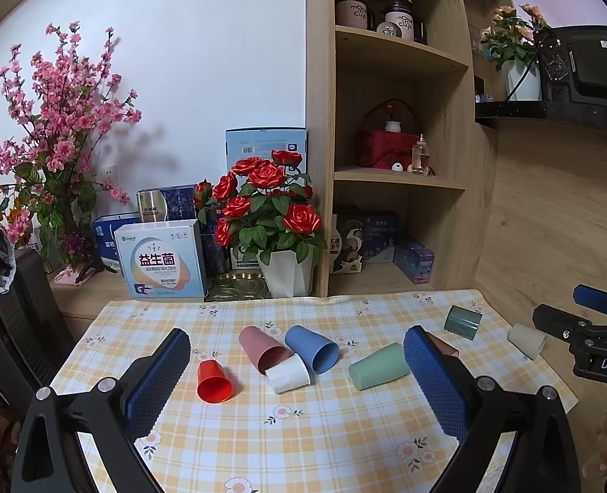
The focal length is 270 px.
### How far are the point at (351, 247) and the point at (204, 120) from each other?
1: 28.0in
2: 18.2in
1

### Which one's further back, the point at (124, 202) or the point at (196, 437)?
1: the point at (124, 202)
2: the point at (196, 437)
1

### Camera-to-point at (351, 247) range?
1: 72.3in
2: 36.1in
3: 9.0in
4: 18.1in
2

### i need the depth for the point at (146, 380)
1: 5.7in
2: 2.7in
3: 11.8in
2

### Straight-line distance, the point at (255, 152) to the point at (196, 437)?
1: 32.1in
2: 19.1in
1

